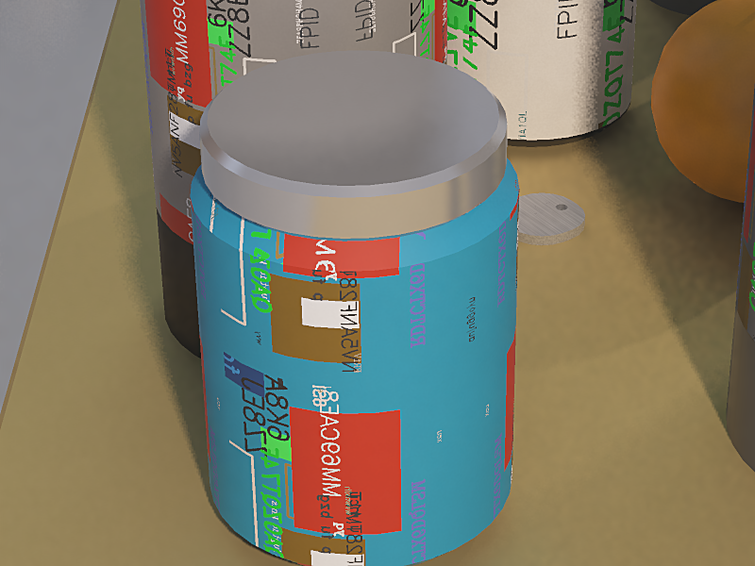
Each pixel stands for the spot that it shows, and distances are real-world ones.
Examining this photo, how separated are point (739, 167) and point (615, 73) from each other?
7.9 cm

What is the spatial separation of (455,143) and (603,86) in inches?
9.61

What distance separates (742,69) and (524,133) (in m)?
0.096

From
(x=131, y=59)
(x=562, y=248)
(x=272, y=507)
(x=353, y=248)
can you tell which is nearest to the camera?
(x=353, y=248)

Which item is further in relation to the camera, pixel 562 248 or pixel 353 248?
pixel 562 248

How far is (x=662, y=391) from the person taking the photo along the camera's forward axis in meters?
0.629

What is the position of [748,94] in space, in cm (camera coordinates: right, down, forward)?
(11.7, -5.9, 67.9)

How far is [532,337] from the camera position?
2.147 feet

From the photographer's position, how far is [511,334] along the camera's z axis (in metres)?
0.550

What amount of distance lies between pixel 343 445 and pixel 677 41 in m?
0.234

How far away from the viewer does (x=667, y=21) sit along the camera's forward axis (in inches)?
33.20

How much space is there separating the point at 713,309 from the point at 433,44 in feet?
0.428

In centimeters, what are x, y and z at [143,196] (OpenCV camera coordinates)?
(-7.9, -2.9, 73.1)

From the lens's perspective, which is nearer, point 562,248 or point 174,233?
point 174,233

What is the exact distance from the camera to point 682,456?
1.976ft

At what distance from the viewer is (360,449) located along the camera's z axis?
53.3 centimetres

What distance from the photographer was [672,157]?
0.710 m

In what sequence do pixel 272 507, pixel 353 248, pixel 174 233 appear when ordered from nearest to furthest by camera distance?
pixel 353 248 < pixel 272 507 < pixel 174 233

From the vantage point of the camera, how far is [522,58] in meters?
0.735

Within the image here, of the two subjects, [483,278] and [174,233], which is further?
[174,233]

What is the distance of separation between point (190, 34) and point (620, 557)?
182mm

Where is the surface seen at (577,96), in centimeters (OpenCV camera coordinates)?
(6.9, -6.4, 74.5)

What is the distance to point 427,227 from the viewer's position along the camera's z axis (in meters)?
0.508
